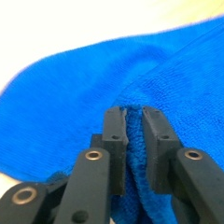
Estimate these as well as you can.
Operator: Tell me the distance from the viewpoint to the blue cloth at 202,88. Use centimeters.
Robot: 15cm
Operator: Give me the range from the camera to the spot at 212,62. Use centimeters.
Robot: 17cm
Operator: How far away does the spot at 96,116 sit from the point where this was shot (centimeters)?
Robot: 15cm
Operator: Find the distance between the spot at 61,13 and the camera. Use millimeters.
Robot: 263mm
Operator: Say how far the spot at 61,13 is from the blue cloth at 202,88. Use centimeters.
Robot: 21cm
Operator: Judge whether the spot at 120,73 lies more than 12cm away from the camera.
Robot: Yes
